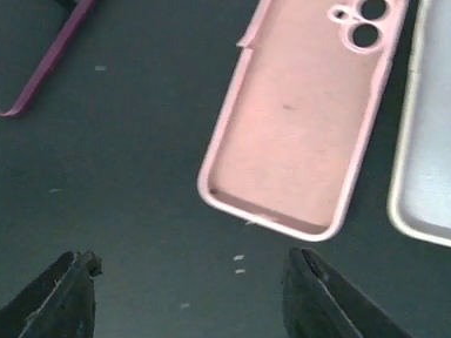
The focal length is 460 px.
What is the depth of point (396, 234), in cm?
22.8
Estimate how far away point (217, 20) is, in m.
0.286
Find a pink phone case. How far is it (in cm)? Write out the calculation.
Pixel: (288, 144)
Endpoints: (234, 74), (373, 117)
Size in pixels = √((373 − 234)² + (117 − 74)²) = 145 px
Real size ≈ 7.9 cm
Depth = focal length × real size ÷ size in pixels = 460 × 7.9 ÷ 145 = 25.1 cm
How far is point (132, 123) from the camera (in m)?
0.284
